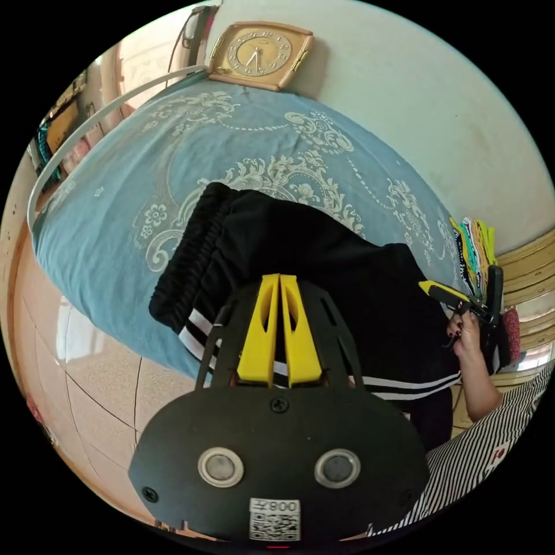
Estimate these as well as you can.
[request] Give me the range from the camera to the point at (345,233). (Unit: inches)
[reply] 10.9
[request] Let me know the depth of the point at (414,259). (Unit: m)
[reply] 0.322
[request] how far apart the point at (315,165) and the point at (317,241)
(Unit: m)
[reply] 0.248
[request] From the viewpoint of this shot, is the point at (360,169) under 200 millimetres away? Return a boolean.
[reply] False
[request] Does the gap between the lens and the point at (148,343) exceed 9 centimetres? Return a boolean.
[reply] True
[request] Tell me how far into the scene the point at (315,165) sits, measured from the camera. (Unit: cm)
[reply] 34.3
